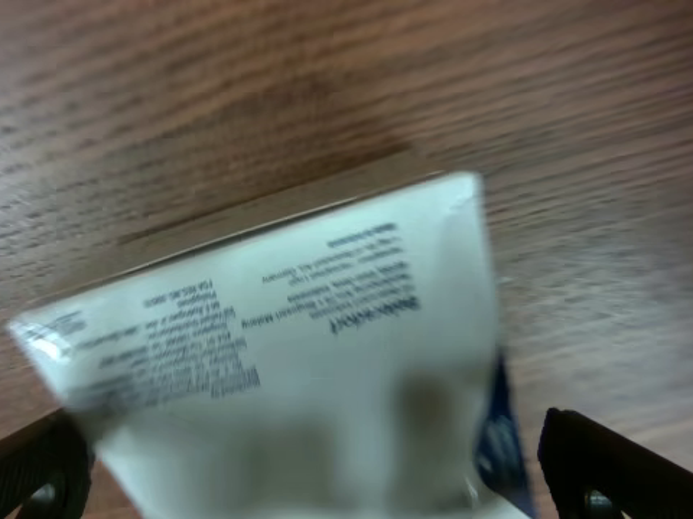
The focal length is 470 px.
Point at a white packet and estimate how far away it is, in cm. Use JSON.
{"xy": [270, 369], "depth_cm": 8.1}
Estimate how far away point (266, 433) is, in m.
0.09
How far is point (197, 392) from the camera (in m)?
0.08
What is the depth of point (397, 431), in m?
0.09
